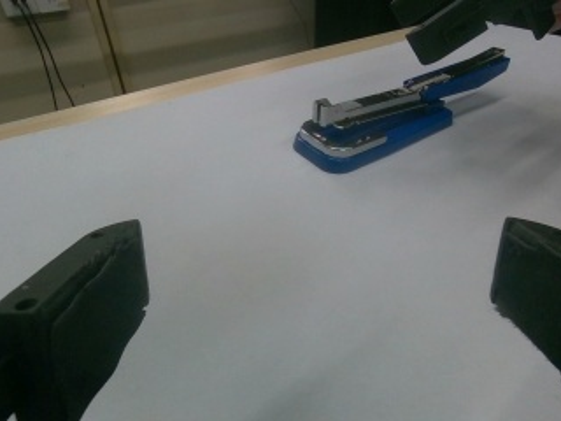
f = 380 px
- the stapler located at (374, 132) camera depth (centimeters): 27.7
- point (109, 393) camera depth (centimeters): 15.0
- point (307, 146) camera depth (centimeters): 27.6
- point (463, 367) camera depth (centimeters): 15.4
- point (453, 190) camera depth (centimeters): 24.7
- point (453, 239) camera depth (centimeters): 21.1
